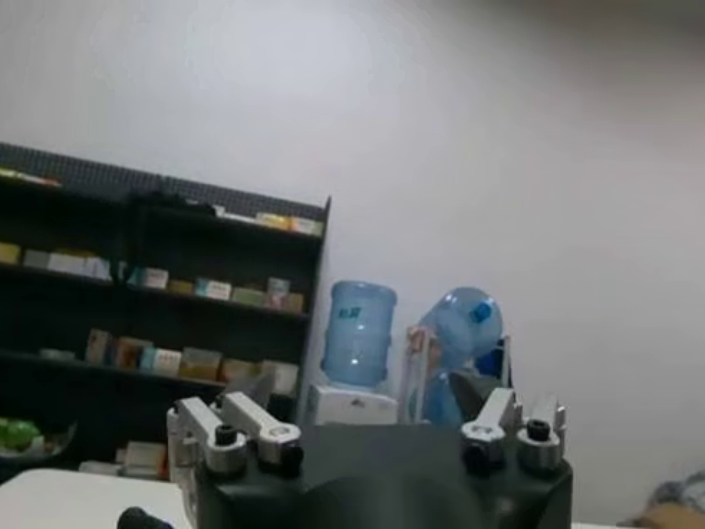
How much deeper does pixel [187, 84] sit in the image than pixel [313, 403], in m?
0.44 meters.
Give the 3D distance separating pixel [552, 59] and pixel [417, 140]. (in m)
0.93 meters.
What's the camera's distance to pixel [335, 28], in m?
2.38 meters.
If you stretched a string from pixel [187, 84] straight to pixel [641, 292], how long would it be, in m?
2.48 meters.
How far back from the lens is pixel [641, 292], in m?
2.44 meters.
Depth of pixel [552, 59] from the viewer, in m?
2.57 meters.
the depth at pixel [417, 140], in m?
2.36 meters.
